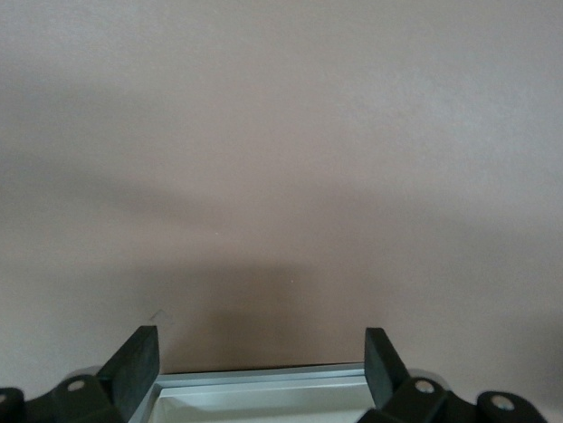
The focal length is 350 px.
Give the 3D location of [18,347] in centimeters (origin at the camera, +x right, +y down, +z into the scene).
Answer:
(-29.8, 15.4, 39.5)

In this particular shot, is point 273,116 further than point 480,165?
No

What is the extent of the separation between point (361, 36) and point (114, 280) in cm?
34.8

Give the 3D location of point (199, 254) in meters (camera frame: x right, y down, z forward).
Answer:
(-0.087, 0.046, 0.371)

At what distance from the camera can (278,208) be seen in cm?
36.0

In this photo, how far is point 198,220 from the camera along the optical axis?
361mm

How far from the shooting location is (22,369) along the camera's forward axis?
15.87 inches

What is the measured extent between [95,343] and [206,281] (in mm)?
153

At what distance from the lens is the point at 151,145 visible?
0.337 m

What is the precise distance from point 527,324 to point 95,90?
0.535m

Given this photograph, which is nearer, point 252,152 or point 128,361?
point 128,361

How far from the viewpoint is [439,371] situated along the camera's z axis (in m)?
0.429

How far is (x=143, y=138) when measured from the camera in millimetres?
335

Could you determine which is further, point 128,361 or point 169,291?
point 169,291

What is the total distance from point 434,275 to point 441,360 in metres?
0.119

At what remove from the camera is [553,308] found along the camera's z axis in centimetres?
40.9

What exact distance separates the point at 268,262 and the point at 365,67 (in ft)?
0.708

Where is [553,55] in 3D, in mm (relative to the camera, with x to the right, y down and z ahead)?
(257, -147, 329)

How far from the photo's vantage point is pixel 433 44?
32.2cm

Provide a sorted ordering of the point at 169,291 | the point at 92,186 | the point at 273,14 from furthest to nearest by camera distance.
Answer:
the point at 169,291 → the point at 92,186 → the point at 273,14

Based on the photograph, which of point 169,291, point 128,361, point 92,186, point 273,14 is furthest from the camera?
point 169,291

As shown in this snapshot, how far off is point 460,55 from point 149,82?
28.9cm

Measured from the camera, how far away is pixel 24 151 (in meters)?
0.334
